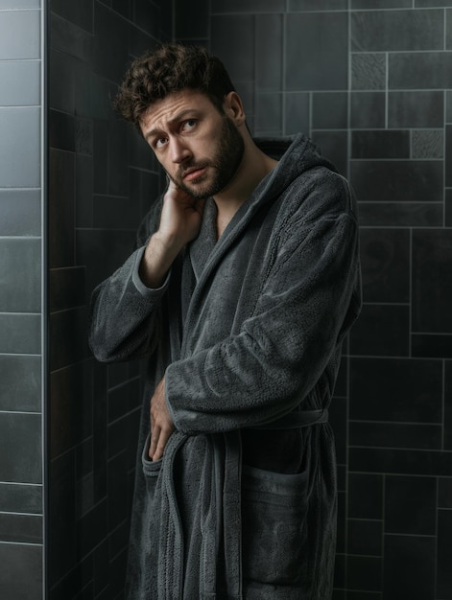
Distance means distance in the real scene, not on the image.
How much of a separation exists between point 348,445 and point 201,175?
1.21 meters

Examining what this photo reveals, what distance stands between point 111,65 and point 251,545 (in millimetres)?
1175

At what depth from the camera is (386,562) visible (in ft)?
8.45

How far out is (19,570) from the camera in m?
1.79

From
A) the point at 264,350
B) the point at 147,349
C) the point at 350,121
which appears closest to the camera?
the point at 264,350

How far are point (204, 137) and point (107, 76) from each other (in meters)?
0.52

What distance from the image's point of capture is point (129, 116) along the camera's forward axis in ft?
5.60

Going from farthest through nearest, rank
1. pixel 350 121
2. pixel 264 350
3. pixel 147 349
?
pixel 350 121 > pixel 147 349 > pixel 264 350

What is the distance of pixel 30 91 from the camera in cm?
171

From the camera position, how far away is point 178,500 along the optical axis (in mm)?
1696

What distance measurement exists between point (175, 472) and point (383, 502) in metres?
1.06

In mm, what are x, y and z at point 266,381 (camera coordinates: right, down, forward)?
(72, 146, 1522)

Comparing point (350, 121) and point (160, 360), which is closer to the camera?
point (160, 360)

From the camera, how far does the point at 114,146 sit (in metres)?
2.11

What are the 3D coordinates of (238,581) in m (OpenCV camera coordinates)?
(0.02, 0.53, 1.62)

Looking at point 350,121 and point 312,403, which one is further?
point 350,121

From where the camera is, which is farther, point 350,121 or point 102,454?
point 350,121

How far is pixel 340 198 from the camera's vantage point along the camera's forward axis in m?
1.62

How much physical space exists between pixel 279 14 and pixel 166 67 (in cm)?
96

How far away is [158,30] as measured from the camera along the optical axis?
2.44 metres

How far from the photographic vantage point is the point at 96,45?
198cm

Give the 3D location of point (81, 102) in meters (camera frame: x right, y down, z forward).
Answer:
(-0.32, -0.44, 1.90)

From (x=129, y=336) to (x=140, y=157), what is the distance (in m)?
0.73
